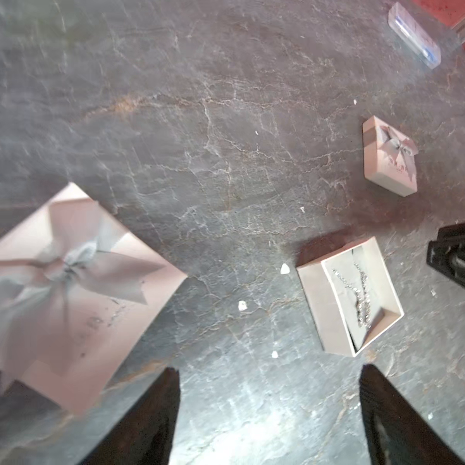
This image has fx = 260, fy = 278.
The horizontal offset in the image from the tool tip to the grey bow at (45, 293) is 9.7 centimetres left.
To line the gripper up with the grey bow at (45, 293) in its own frame, it must move 1.5 centimetres up.
Measured along the approach axis, the fingertips are short of the grey bow at (45, 293) by 2.7 centimetres.
